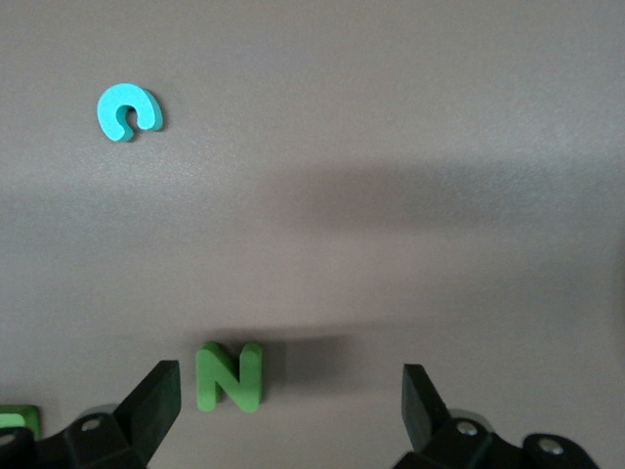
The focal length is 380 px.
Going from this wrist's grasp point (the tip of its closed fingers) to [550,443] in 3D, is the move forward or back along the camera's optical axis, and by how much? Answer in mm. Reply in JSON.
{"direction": "back", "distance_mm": 69}

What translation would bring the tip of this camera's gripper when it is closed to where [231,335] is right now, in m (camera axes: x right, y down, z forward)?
(-0.030, -0.015, 0.019)

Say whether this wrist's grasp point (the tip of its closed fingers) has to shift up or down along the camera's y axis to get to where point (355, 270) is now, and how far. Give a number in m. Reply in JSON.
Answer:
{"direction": "up", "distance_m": 0.047}

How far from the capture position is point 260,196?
17.4cm

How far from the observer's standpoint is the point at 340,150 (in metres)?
0.17

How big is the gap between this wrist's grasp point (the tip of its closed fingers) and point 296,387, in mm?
27

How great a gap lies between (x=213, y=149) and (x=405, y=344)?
0.13 meters

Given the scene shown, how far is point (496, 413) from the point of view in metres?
0.19

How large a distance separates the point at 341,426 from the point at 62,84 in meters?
0.21

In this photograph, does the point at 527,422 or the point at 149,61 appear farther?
the point at 527,422

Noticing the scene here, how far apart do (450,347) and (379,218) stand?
7.4cm

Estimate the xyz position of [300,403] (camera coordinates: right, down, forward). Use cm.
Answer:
(-0.8, 8.2, 18.9)

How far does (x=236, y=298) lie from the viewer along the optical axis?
181 millimetres

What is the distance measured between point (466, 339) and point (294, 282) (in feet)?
0.29

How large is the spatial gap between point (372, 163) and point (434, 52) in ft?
0.18

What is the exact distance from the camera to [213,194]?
6.83 inches

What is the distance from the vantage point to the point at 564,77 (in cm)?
16.8

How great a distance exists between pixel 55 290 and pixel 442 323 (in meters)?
0.19

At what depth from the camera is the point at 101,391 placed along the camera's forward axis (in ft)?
0.61

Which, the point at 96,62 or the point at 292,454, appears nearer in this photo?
the point at 96,62

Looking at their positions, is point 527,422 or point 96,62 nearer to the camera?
point 96,62

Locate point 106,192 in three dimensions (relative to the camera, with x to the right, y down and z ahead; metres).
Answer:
(-0.096, -0.021, 0.173)

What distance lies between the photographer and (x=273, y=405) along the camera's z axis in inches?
7.45

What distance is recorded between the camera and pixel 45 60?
0.16 meters

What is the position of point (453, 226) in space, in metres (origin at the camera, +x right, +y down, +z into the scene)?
(0.065, -0.006, 0.177)
